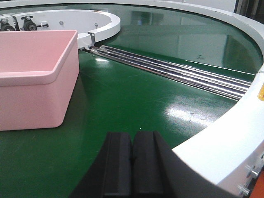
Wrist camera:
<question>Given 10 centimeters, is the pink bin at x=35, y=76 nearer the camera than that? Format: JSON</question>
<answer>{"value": false}</answer>
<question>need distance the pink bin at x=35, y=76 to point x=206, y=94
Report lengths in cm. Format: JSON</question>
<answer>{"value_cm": 32.5}</answer>
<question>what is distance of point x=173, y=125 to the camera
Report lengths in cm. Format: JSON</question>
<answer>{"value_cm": 34.8}</answer>
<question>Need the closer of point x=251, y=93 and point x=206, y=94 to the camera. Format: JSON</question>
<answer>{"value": "point x=251, y=93"}</answer>
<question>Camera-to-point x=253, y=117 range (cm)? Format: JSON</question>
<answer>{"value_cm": 29.1}</answer>
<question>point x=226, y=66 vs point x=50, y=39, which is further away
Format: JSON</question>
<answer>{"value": "point x=226, y=66"}</answer>
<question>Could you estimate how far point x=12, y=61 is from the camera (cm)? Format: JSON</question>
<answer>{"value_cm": 49.6}</answer>
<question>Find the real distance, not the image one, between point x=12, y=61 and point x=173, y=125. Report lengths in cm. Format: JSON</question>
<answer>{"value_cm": 41.0}</answer>
